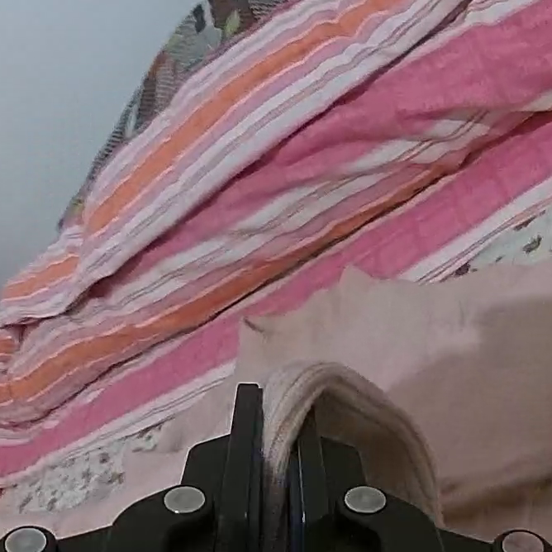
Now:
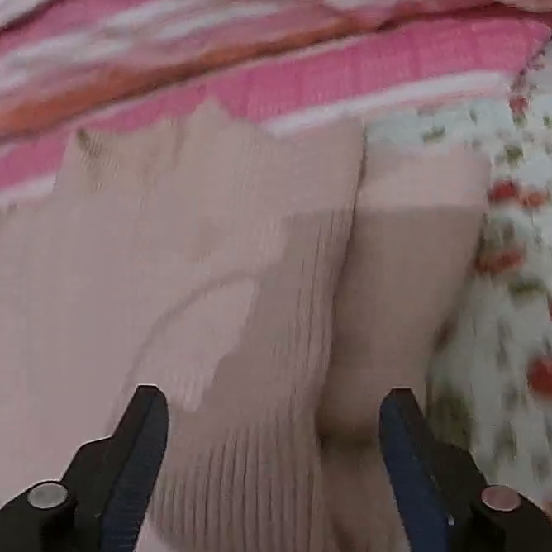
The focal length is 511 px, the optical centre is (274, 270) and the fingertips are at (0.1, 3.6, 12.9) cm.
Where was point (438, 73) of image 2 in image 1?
[521, 189]
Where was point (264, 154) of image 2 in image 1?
[409, 300]
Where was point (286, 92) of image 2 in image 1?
[409, 244]
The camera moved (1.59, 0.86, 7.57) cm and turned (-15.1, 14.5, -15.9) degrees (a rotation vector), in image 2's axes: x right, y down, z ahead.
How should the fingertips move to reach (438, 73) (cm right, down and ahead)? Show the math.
Match in image 1: (521, 189)
Lens distortion: too large to triangulate
Depth by eye ≈ 28.8 cm
Right of the camera ≈ 10.2 cm
Down from the camera ≈ -12.2 cm
From the fingertips = (right, down, depth) - fingertips = (10.2, -12.2, 28.8) - (0.1, 3.6, 12.9) = (10.1, -15.8, 15.9) cm
If I closed now, would that point be between the fingertips? no
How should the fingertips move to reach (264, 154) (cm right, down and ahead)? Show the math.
Match in image 1: (409, 300)
Lens distortion: too large to triangulate
Depth by eye ≈ 27.1 cm
Right of the camera ≈ -0.5 cm
Down from the camera ≈ -6.3 cm
From the fingertips = (right, down, depth) - fingertips = (-0.5, -6.3, 27.1) - (0.1, 3.6, 12.9) = (-0.6, -9.9, 14.2) cm
If I closed now, would that point be between the fingertips? no
